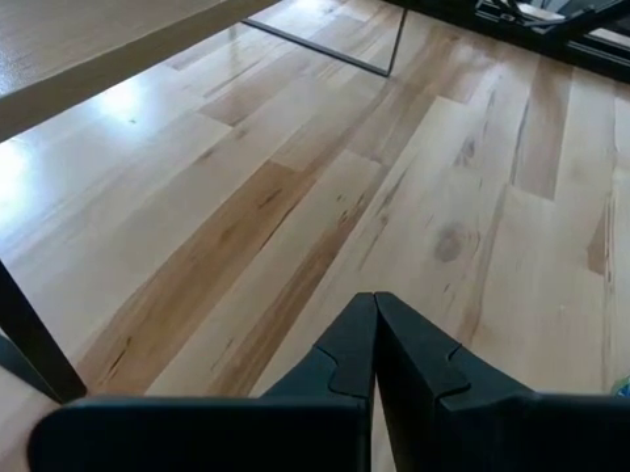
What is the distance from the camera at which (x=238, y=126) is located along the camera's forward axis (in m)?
0.36

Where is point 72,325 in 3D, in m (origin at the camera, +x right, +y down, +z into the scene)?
(-0.128, 0.048, 0.231)

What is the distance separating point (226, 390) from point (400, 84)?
1.173ft

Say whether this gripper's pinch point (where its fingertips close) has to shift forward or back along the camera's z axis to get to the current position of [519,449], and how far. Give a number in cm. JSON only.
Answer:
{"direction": "back", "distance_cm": 7.2}

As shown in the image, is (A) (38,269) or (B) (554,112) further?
(B) (554,112)

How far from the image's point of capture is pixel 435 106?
1.390 ft

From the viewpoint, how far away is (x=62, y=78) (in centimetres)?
12.8

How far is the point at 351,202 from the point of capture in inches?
12.46

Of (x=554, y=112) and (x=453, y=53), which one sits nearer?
(x=554, y=112)

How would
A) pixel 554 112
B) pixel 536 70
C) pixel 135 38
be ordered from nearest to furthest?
pixel 135 38 < pixel 554 112 < pixel 536 70

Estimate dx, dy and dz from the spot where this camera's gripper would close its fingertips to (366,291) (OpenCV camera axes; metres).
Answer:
(0.016, 0.015, 0.156)

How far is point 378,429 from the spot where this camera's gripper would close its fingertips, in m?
0.13

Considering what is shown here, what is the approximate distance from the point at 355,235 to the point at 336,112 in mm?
152

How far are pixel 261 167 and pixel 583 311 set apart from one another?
25.0 centimetres

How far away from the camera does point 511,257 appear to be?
0.975ft

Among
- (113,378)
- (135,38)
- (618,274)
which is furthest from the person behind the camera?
(618,274)

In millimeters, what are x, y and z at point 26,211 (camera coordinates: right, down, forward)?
(-182, -15, 277)

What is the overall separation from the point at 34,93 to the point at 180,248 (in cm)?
15.6

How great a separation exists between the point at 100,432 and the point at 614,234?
38.9 centimetres

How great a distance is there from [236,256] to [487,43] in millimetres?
472

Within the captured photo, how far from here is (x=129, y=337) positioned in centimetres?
22.9

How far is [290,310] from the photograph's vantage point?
0.822 feet

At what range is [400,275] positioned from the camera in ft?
0.90

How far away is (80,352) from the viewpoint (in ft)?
0.73

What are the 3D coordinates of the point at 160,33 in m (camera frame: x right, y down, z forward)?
(-0.054, -0.072, 0.154)

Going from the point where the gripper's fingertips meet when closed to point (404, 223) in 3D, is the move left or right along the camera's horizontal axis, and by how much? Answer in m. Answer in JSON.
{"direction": "right", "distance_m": 0.050}

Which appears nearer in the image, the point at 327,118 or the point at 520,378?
the point at 520,378
